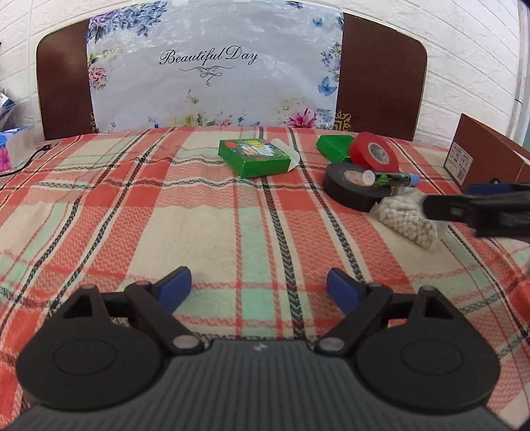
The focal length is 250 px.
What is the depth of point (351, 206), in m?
0.218
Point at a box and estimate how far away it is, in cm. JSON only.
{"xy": [251, 157], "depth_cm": 23.6}
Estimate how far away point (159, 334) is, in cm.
6.1
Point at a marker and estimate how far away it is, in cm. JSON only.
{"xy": [370, 177], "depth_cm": 22.3}
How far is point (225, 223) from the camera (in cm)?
18.7
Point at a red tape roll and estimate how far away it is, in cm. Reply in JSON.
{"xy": [368, 149], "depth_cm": 27.3}
